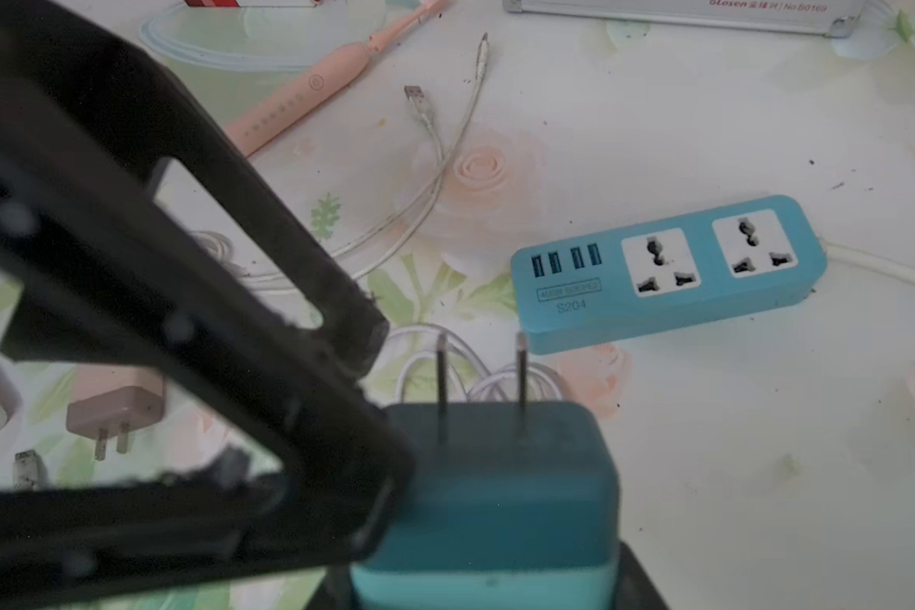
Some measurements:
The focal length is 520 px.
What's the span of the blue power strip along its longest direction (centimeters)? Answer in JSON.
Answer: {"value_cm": 15.6}
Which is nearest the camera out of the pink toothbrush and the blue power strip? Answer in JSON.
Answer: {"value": "blue power strip"}
